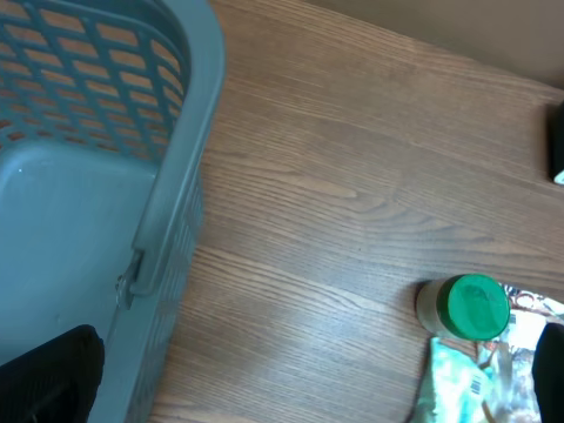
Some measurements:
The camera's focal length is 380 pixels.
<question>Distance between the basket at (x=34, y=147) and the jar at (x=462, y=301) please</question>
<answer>483 mm</answer>
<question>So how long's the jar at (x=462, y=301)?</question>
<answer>97 mm</answer>
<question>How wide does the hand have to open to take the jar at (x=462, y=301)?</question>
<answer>61 mm</answer>
